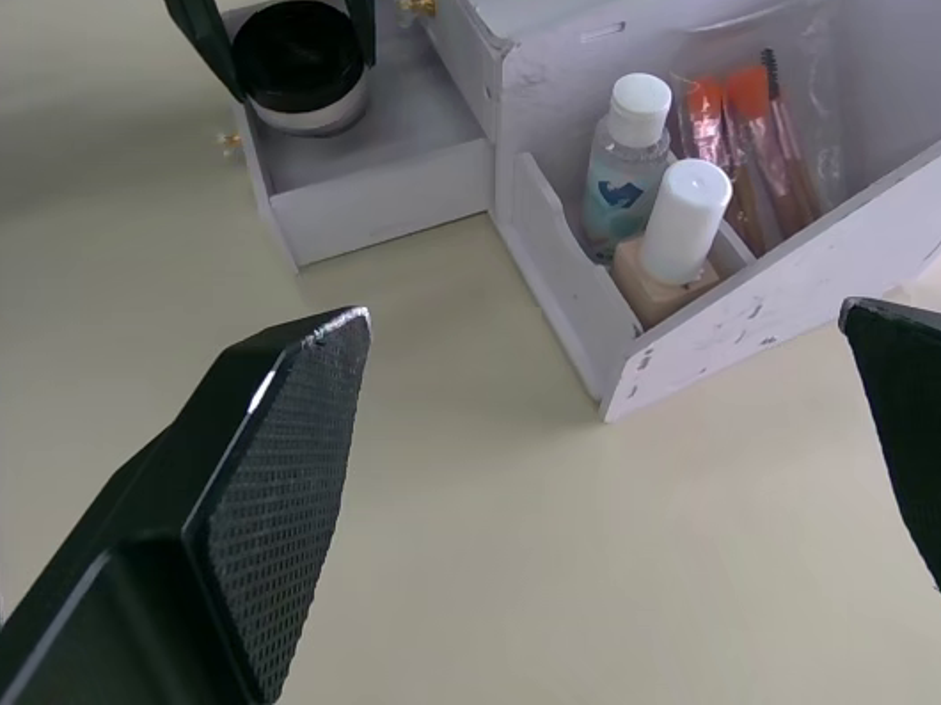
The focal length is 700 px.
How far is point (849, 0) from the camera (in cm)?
33.3
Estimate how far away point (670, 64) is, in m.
0.339
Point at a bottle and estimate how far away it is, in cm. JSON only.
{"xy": [631, 144], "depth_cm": 29.5}
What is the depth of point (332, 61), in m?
0.345
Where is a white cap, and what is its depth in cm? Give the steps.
Pixel: (693, 199)
Edges: (652, 211), (714, 232)
Span in the image = √((714 - 652)² + (232 - 211)²) = 65 px
Real span ≈ 2.5 cm
Depth = focal length · real span / span in the image = 700 · 2.5 / 65 = 26.9 cm
